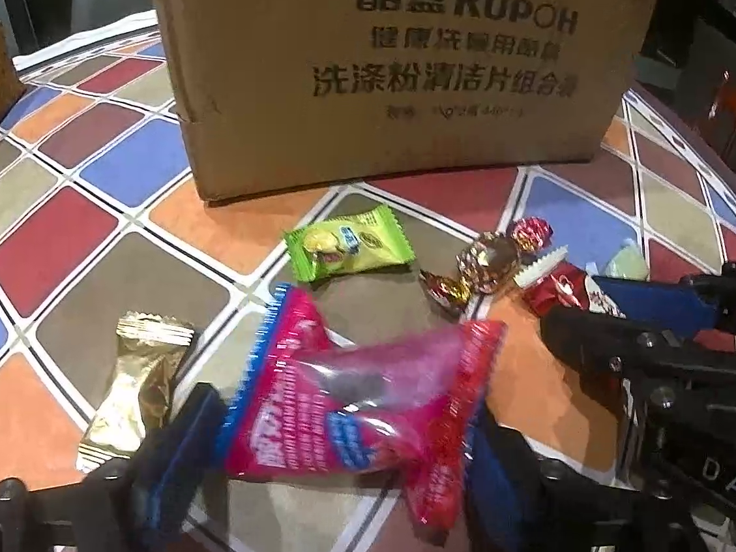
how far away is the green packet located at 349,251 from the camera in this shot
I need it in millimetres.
I'd estimate 142 mm.
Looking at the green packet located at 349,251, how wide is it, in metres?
My estimate is 0.022 m.
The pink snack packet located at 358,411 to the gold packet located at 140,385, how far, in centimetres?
They're about 6.9 cm apart.
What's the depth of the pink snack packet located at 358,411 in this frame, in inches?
It's roughly 3.7 in from the lens.
